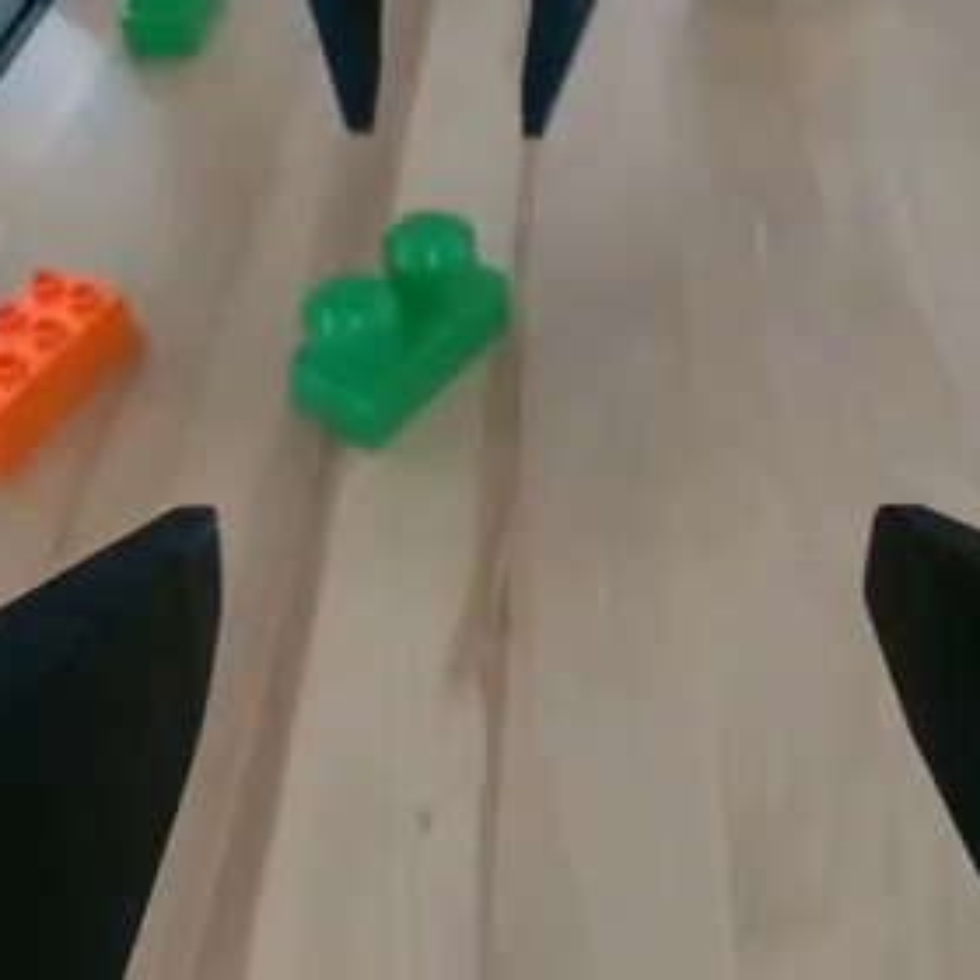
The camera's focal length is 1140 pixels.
Prompt: how long is the green brick at pixel <404, 327>
Roughly is fine. Don't use digits.
Response: six centimetres

Prompt: Determine the physical width of the green brick at pixel <404, 327>. Roughly is fine. Don't use digits.
Response: four centimetres

Prompt: Find the depth of the orange block at pixel <54, 344>. Roughly is fine. Don't use digits.
Response: thirty-two centimetres

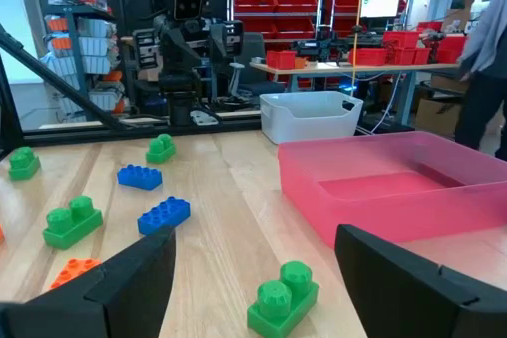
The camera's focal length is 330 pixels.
Prompt: Determine the physical width of the green block at pixel <288, 295>. Roughly is fine. Don't use digits.
Response: six centimetres

Prompt: Find the depth of the pink tray at pixel <406, 185>. Roughly is fine. Don't use digits.
Response: forty-eight centimetres

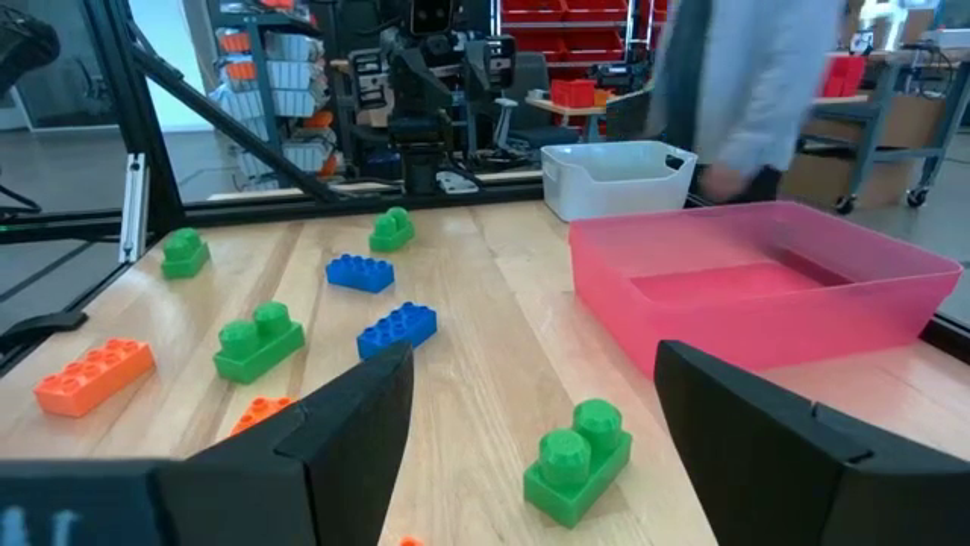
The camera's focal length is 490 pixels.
Prompt: Find the depth of the blue block at pixel <409, 325>. Roughly is fine. Don't use digits.
Response: thirty-nine centimetres

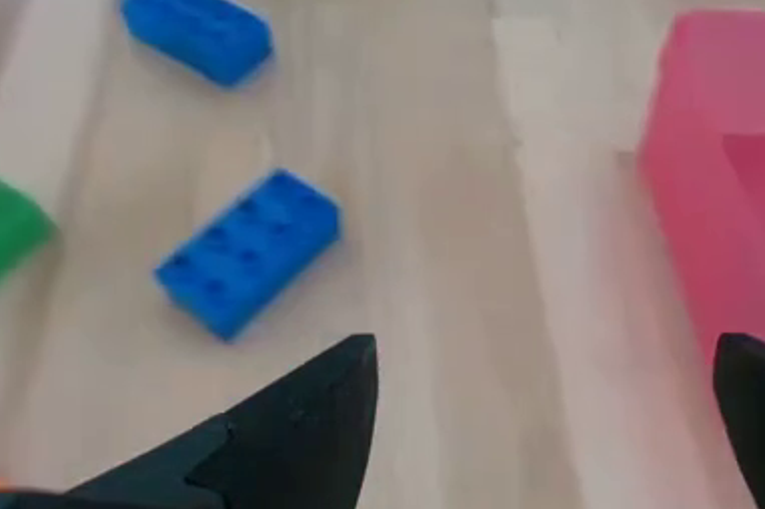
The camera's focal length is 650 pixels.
Prompt: Find the depth of the blue block at pixel <237, 263>. Roughly is fine. Don't use digits.
Response: twenty-two centimetres

